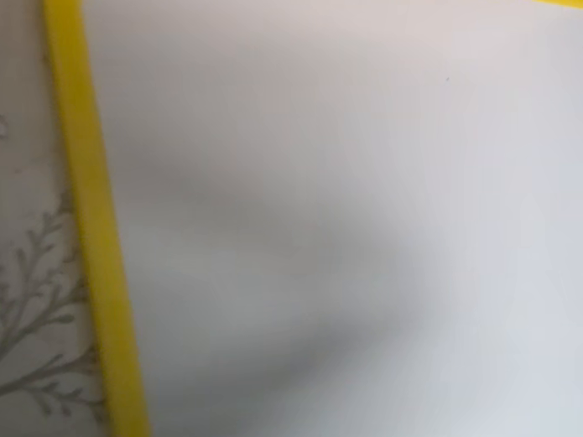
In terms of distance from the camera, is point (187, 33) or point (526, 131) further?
point (526, 131)

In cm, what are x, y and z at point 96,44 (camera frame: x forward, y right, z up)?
(10.7, -3.3, 2.9)

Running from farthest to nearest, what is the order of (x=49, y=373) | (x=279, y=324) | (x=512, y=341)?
(x=512, y=341) > (x=279, y=324) > (x=49, y=373)

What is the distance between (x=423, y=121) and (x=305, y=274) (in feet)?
0.17

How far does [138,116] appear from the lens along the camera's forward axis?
0.11 metres

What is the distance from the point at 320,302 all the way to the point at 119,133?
0.05 meters

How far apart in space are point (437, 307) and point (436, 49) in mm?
65

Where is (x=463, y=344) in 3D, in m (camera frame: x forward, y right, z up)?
(0.146, 0.047, -0.032)

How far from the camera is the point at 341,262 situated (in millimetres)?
129

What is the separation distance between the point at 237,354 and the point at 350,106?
0.06m

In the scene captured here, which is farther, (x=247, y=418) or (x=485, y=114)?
(x=485, y=114)

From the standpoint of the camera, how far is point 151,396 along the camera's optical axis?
0.11m

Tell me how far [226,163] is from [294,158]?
16mm

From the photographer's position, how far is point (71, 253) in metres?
0.10

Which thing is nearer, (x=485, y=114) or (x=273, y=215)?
(x=273, y=215)

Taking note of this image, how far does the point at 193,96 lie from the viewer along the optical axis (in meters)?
0.12

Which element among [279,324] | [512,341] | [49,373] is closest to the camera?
[49,373]

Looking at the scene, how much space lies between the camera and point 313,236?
12.6cm

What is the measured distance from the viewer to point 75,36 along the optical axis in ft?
0.34

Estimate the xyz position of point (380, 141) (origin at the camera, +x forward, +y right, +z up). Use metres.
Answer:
(0.138, 0.023, 0.018)

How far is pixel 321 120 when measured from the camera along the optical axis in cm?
12.9

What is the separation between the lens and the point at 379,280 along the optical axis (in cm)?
13.5

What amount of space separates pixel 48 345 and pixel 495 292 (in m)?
0.11
